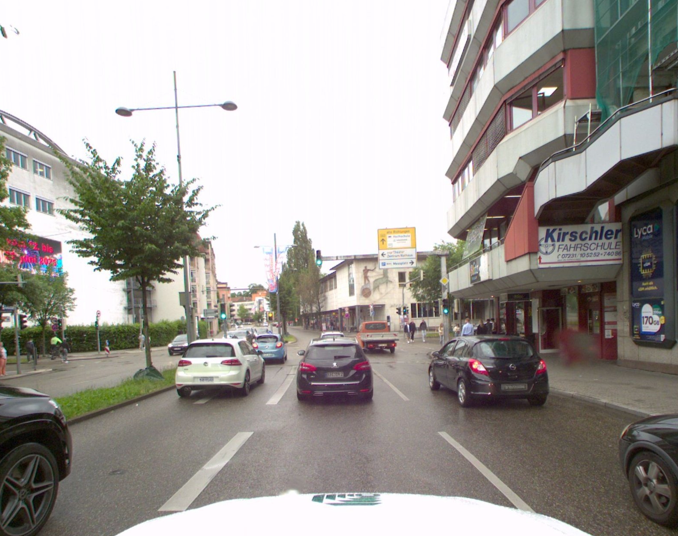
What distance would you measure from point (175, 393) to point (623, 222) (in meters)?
14.2

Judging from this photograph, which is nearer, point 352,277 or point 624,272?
point 624,272

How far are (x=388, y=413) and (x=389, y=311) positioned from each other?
48.6 m

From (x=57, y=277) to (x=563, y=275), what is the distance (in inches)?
1616

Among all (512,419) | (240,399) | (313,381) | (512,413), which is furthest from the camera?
(240,399)

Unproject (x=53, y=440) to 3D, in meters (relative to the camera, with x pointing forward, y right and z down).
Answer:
(3.33, -2.40, 1.43)

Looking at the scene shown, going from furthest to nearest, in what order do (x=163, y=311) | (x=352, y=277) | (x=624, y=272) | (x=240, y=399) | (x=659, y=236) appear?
1. (x=163, y=311)
2. (x=352, y=277)
3. (x=624, y=272)
4. (x=659, y=236)
5. (x=240, y=399)

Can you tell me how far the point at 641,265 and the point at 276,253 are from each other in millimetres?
37492

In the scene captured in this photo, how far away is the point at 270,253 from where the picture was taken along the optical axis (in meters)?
46.1

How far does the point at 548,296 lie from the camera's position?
1925cm

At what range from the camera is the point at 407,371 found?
15.0 m

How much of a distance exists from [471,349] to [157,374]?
9507 millimetres

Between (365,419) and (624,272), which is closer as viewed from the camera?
(365,419)

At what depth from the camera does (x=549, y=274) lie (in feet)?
43.9

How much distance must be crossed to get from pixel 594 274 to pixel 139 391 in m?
13.8

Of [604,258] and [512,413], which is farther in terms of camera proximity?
[604,258]

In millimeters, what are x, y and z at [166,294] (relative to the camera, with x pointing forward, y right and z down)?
(74032, -30556, 4851)

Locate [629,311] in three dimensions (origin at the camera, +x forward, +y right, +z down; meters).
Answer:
(12.75, 8.89, 1.34)

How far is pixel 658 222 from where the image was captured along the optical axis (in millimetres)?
11560

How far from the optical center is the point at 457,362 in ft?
28.6

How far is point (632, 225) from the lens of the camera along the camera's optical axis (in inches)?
498

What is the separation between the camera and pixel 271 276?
45652mm

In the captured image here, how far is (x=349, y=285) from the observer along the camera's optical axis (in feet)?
193
